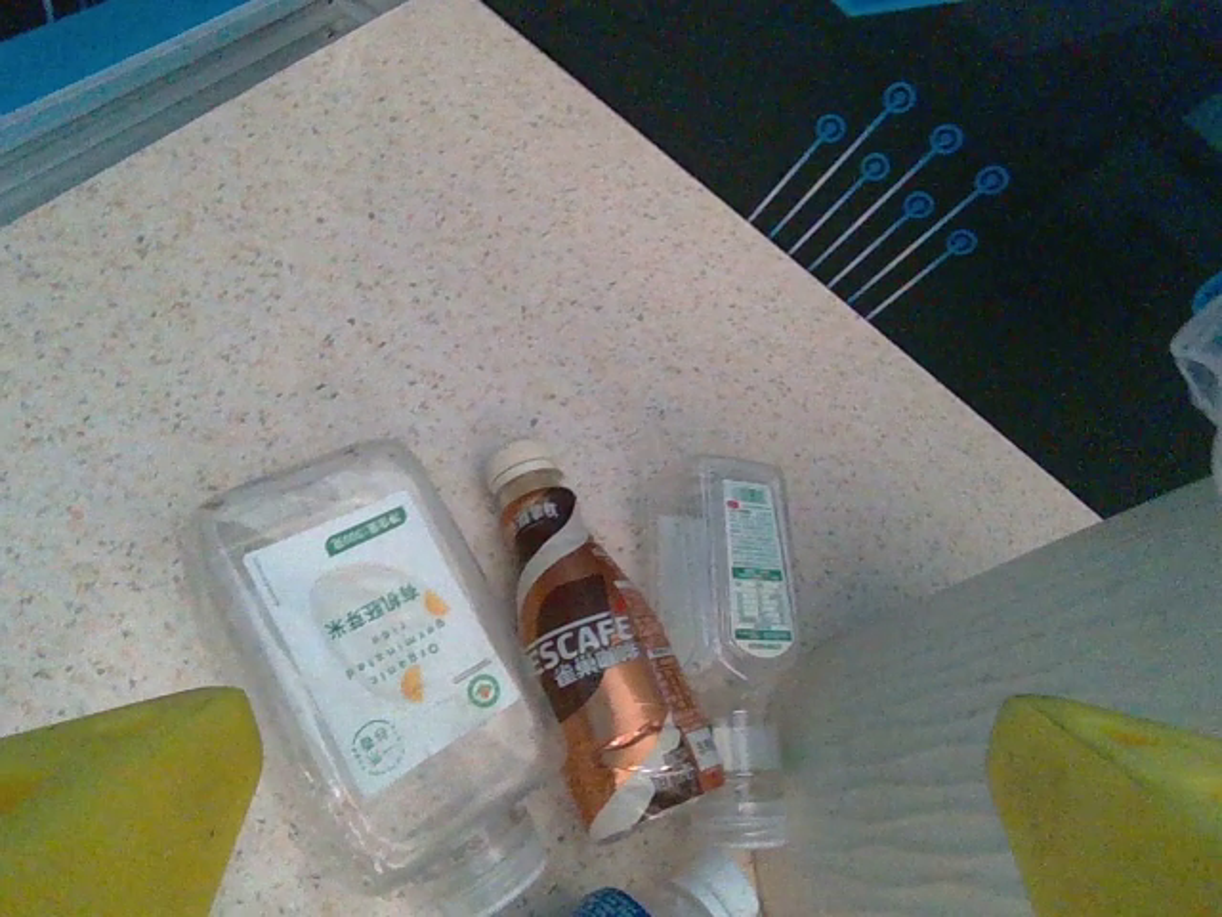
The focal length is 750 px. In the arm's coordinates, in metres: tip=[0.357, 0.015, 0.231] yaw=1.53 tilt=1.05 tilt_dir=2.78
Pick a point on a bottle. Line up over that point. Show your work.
Bottle: pixel (642, 755)
Going straight down, the gripper lands at: (362, 800)
Error right in the picture: about 0.093 m
Error up in the picture: about 0.018 m
Picture right, in the arm's axes = (cos(yaw), sin(yaw)) = (cos(1.53), sin(1.53)) = (0.041, 0.999)
Picture up, in the arm's axes = (-sin(yaw), cos(yaw)) = (-0.999, 0.041)
Move = error right * picture right + error up * picture up = 0.093 * (0.041, 0.999) + 0.018 * (-0.999, 0.041) = (-0.014, 0.094) m
Goal = tip + move = (0.357, 0.015) + (-0.014, 0.094) = (0.343, 0.109) m
Length of the move = sqrt((-0.014)^2 + 0.094^2) = 0.095 m
Lined up to begin with (within 0.02 m)? 0.095 >= 0.02, so no
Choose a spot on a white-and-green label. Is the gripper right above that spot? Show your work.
White-and-green label: pixel (760, 616)
Going straight down, the gripper lands at: (362, 800)
Error right in the picture: about 0.151 m
Error up in the picture: about 0.076 m
Picture right, in the arm's axes = (cos(yaw), sin(yaw)) = (cos(1.53), sin(1.53)) = (0.041, 0.999)
Picture up, in the arm's axes = (-sin(yaw), cos(yaw)) = (-0.999, 0.041)
Move = error right * picture right + error up * picture up = 0.151 * (0.041, 0.999) + 0.076 * (-0.999, 0.041) = (-0.070, 0.154) m
Goal = tip + move = (0.357, 0.015) + (-0.070, 0.154) = (0.287, 0.169) m
Length of the move = sqrt((-0.070)^2 + 0.154^2) = 0.169 m
Lined up (within 0.02 m)? 0.169 >= 0.02, so no
